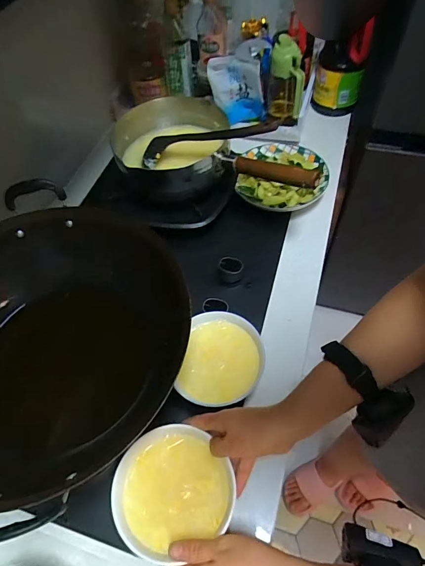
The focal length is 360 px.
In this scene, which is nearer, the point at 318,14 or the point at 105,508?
the point at 105,508

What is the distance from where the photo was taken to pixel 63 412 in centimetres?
46.8

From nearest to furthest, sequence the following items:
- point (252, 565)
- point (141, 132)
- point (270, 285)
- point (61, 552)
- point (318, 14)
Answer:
point (252, 565), point (61, 552), point (270, 285), point (141, 132), point (318, 14)

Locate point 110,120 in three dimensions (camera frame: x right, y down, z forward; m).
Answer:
(-0.285, -0.456, 1.023)

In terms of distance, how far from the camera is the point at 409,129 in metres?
0.839

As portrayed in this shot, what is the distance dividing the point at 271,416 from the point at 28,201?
43.5 cm

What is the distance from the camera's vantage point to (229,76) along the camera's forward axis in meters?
0.806

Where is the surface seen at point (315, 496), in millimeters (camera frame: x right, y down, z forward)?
(316, 654, 1117)

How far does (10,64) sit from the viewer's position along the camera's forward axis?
84.1 cm

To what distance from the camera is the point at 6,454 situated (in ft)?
1.302

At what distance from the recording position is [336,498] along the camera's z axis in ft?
3.639

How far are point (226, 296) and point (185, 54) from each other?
2.013 feet

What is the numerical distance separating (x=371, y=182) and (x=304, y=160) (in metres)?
0.234

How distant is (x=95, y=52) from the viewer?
100.8 cm

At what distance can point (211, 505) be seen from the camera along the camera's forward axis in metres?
0.426

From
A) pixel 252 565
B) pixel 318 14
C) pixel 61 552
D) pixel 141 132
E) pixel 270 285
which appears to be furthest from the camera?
pixel 318 14

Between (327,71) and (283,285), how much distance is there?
0.586 meters

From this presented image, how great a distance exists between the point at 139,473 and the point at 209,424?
109mm

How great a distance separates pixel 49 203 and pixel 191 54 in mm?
588

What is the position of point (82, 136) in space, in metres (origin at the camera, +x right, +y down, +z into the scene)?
(-0.376, -0.425, 1.052)

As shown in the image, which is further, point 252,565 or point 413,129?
point 413,129

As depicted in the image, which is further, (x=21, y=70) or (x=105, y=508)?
(x=21, y=70)

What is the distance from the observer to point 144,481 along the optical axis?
1.455ft
